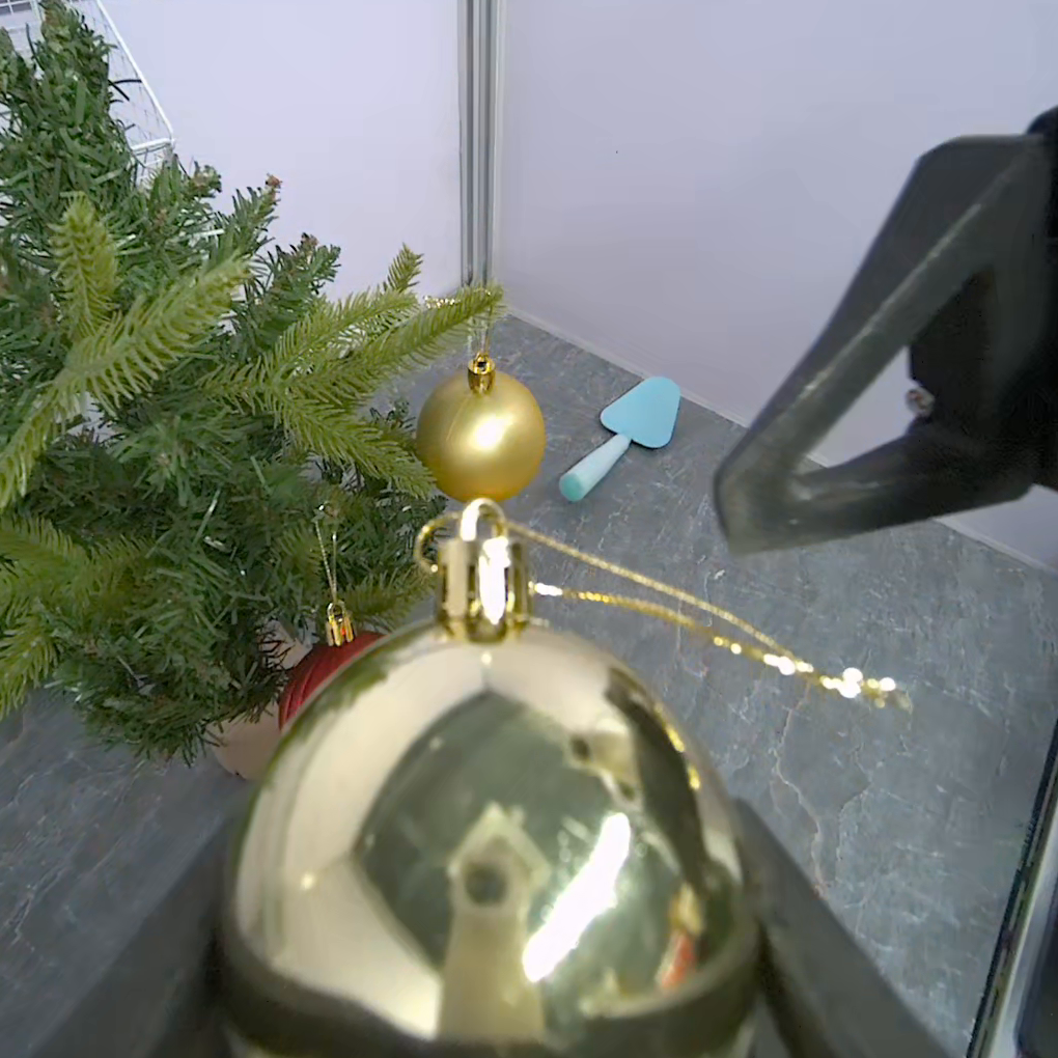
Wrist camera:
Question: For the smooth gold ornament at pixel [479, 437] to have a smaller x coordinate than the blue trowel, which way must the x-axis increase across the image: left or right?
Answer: right

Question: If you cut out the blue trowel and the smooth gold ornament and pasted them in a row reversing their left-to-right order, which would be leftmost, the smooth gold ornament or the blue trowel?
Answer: the blue trowel

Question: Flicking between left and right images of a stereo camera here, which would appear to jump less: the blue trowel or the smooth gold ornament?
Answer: the blue trowel

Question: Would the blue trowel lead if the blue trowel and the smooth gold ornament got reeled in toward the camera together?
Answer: no

